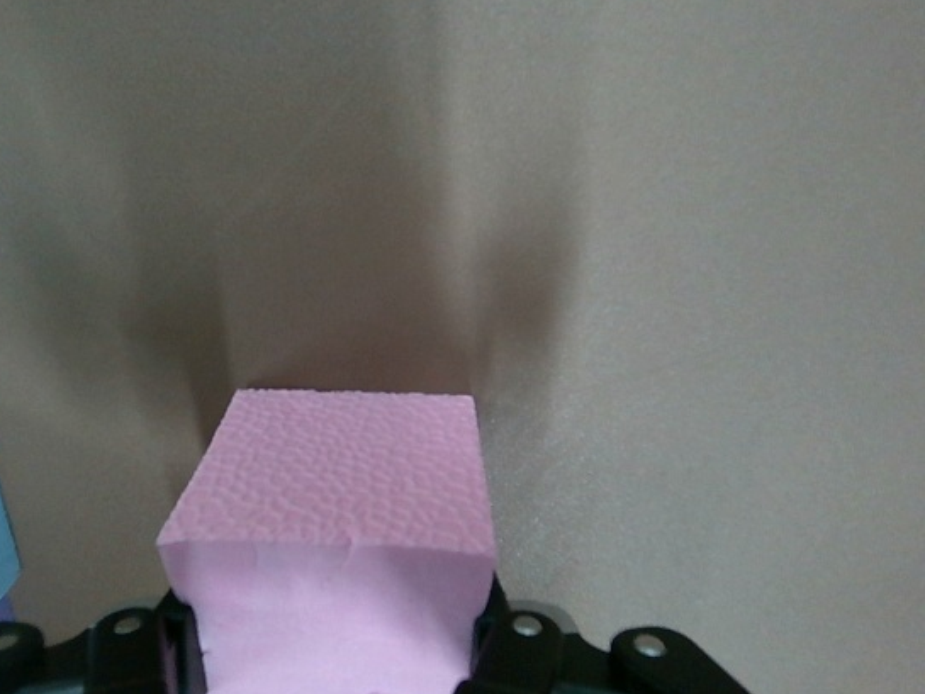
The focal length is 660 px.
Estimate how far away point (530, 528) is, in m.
0.18
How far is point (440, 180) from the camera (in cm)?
14.8
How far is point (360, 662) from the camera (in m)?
0.12
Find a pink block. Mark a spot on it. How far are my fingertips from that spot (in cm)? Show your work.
Where the fingertips would meet: pixel (346, 590), depth: about 16.4 cm
Pink block: pixel (326, 542), depth: about 11.4 cm
Forward = object depth - fingertip depth = 11.4 - 16.4 = -5.0 cm
Right of the fingertips: about 0.0 cm
Down from the fingertips: about -2.7 cm
Total distance = sqrt(forward^2 + right^2 + down^2) = sqrt((-5.0)^2 + 0.0^2 + (-2.7)^2) = 5.7 cm
